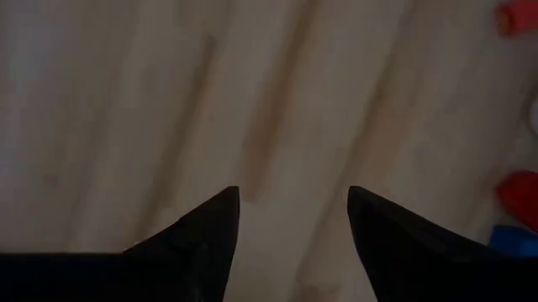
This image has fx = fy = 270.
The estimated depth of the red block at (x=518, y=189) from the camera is 0.245 m.
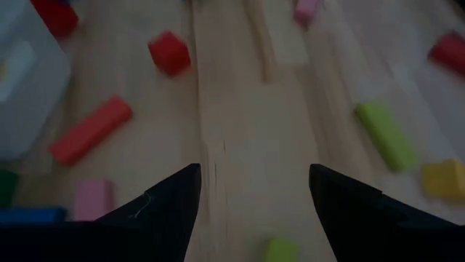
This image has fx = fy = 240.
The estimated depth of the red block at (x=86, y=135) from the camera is 0.215 m.
